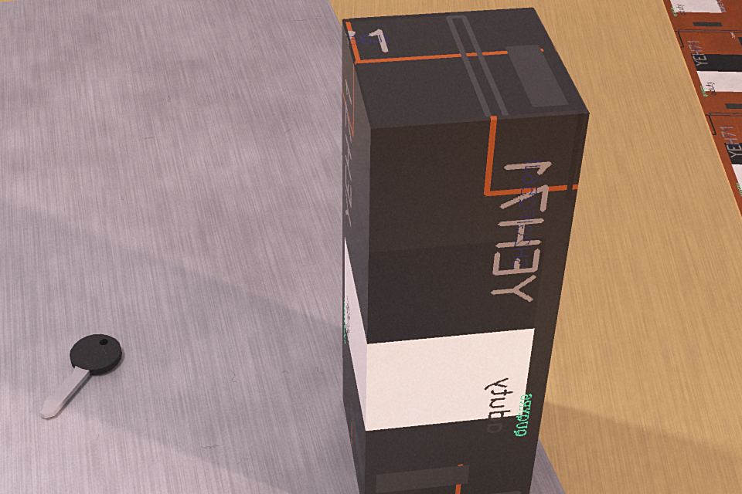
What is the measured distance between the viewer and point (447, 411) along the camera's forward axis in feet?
1.407

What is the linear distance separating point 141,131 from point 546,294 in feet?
1.122

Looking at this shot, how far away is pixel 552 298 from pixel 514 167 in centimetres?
6.0

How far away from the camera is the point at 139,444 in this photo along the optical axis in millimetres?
492

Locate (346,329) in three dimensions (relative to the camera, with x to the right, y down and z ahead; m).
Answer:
(-0.010, 0.033, 0.469)

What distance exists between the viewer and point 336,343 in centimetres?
54.0

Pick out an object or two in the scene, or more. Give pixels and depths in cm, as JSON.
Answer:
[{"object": "key", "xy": [84, 365], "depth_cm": 52.2}]

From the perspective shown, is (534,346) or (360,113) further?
(534,346)

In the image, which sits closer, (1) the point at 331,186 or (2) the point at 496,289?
(2) the point at 496,289

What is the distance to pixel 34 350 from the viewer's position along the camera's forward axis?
0.534 meters

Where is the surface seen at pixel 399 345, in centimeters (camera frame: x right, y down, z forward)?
(1.0, 3.4, 40.3)

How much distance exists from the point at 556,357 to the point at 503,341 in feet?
0.441

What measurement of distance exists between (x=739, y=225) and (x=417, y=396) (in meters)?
0.269

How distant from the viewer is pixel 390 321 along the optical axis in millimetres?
395

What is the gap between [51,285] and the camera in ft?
1.862

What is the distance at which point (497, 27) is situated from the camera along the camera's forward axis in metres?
0.390

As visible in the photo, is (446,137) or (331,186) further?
(331,186)

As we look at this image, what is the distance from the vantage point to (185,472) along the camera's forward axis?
48.1cm
